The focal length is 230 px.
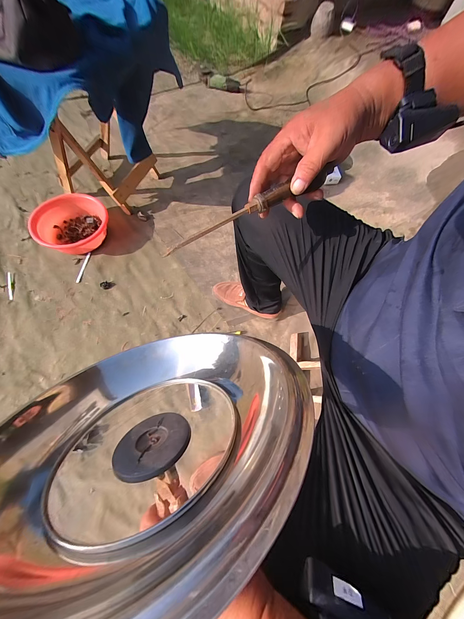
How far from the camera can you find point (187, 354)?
31.5 cm

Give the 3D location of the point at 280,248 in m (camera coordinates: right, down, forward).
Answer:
(0.086, -0.108, 0.408)

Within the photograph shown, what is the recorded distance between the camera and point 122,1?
1.926 ft

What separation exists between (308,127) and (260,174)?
6.6 cm

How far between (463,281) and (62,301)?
99.6 centimetres

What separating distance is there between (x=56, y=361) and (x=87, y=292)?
25.1 centimetres

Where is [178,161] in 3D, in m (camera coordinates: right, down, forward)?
(-0.265, -0.736, 1.147)

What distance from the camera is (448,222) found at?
192 millimetres

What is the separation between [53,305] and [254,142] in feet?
3.995

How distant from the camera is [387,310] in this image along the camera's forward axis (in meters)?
0.244

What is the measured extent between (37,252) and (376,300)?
3.624 ft

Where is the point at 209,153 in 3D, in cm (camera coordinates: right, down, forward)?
(-11.7, -80.9, 119.1)

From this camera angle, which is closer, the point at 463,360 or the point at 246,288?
the point at 463,360

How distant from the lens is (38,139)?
2.063ft

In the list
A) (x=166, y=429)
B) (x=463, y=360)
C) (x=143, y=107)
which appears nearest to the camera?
(x=463, y=360)

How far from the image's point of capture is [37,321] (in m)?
0.764

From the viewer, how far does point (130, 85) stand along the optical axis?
73.2 centimetres

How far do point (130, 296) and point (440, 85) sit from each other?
856 mm

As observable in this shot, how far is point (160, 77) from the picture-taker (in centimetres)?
128.1

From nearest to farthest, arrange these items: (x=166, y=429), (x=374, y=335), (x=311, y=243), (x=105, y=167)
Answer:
(x=166, y=429), (x=374, y=335), (x=311, y=243), (x=105, y=167)

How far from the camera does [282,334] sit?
834 mm

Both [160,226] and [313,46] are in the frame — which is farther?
[313,46]

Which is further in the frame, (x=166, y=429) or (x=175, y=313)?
(x=175, y=313)
